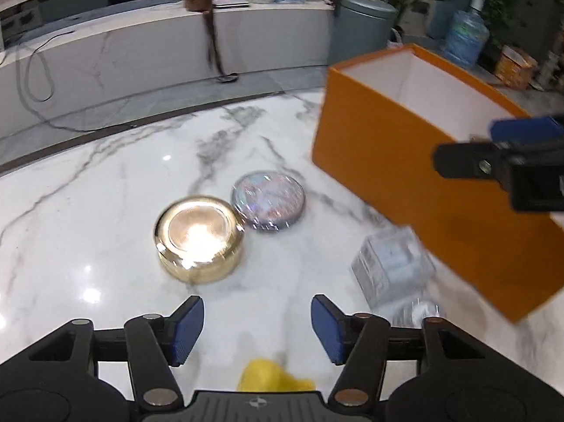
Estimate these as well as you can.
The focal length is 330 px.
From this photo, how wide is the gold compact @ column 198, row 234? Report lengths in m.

0.071 metres

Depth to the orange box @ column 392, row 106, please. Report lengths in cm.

24.1 centimetres

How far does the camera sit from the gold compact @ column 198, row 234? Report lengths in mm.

257 millimetres

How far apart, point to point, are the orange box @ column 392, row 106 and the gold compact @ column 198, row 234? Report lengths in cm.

19.2 centimetres

